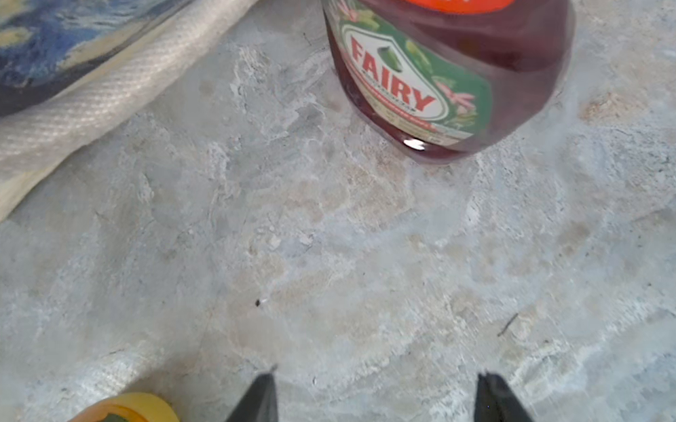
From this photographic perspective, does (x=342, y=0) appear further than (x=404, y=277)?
No

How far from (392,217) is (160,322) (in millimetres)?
126

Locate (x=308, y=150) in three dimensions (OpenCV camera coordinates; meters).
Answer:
(-0.015, -0.031, 0.241)

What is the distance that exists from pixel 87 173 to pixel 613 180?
0.899 feet

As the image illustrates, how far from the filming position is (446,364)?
0.230 m

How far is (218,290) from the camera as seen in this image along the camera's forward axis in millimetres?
247

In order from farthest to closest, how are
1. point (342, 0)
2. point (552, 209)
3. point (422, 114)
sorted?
point (552, 209)
point (422, 114)
point (342, 0)

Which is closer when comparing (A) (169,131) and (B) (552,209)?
(B) (552,209)

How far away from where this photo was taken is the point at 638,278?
21.6cm

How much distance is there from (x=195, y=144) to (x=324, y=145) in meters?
0.069

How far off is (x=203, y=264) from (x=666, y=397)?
233 millimetres

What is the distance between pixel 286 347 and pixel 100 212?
118 millimetres

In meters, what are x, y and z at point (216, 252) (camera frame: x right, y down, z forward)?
(-0.061, 0.018, 0.247)

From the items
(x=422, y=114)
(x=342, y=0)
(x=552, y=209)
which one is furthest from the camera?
(x=552, y=209)

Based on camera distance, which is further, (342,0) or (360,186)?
(360,186)

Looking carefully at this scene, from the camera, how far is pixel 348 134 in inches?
9.38

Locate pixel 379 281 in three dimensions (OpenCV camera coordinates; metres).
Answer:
(0.022, 0.031, 0.235)

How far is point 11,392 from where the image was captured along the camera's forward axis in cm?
26.2

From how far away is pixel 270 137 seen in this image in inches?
9.62

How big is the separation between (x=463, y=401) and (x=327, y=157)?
130mm

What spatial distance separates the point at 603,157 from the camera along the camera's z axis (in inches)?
8.61

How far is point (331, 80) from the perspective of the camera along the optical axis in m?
0.240

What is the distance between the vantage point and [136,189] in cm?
25.4
